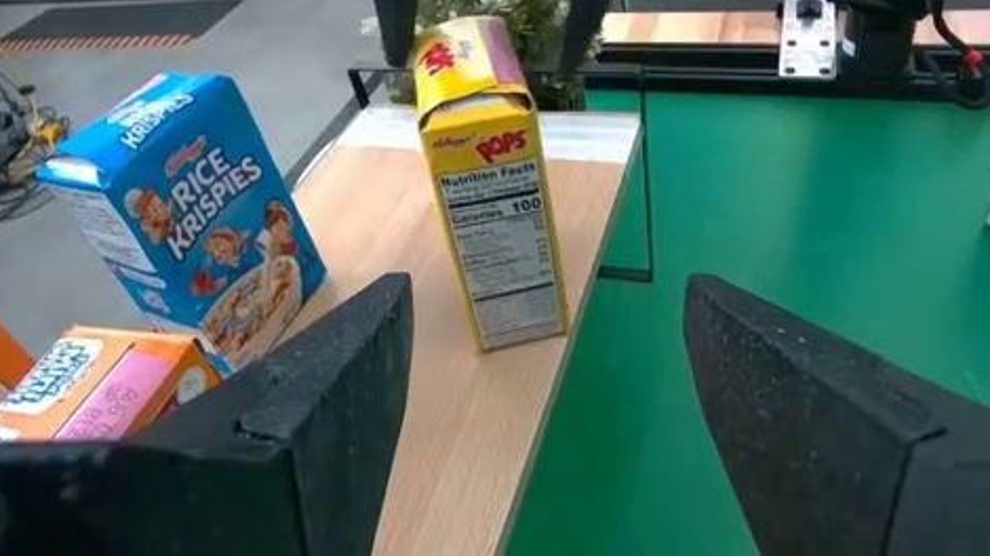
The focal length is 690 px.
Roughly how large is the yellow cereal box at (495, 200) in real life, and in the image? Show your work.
Physical size ≈ 13.9 cm
Edge pixels: (455, 19), (526, 340)
Apparent size = √((526 − 455)² + (340 − 19)²) = 329 px
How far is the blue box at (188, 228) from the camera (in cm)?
28.4
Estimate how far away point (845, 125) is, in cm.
60.0
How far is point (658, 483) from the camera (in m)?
0.388
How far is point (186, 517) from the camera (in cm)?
4.3
